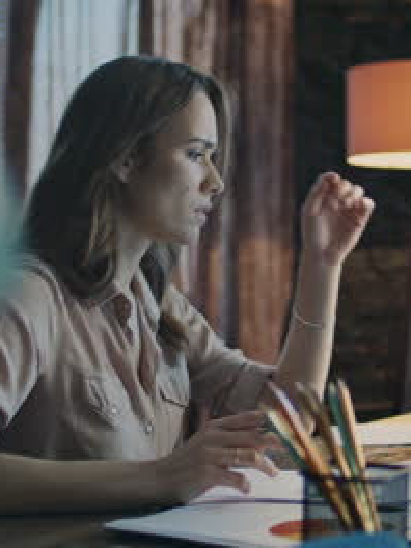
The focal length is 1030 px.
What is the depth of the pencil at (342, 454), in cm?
71.5
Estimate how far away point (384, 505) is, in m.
0.711
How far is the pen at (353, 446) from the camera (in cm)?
75.4
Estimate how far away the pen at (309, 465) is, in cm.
71.3
